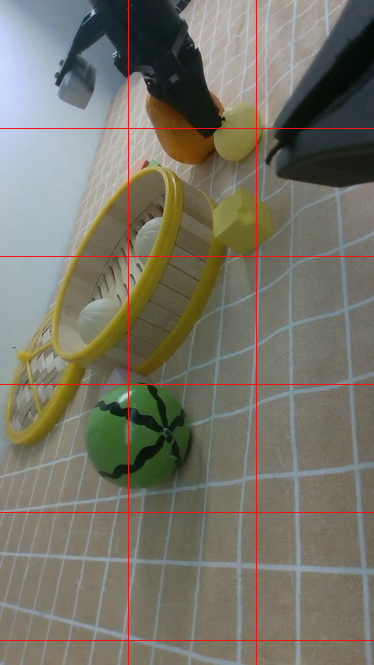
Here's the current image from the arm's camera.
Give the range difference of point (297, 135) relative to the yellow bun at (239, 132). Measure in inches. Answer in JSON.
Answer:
{"answer_in": -13.5}
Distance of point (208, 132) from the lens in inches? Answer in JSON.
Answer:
{"answer_in": 18.1}
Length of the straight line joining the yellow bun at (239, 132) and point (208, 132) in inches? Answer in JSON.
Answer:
{"answer_in": 1.3}
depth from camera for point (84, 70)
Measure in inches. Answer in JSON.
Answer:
{"answer_in": 15.2}
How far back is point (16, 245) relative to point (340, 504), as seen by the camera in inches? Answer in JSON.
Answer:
{"answer_in": 22.7}
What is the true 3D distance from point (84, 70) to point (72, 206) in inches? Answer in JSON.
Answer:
{"answer_in": 21.9}
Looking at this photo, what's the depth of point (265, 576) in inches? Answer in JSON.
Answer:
{"answer_in": 10.1}
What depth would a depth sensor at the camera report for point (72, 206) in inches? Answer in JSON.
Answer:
{"answer_in": 36.3}
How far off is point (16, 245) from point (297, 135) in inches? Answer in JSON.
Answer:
{"answer_in": 31.2}
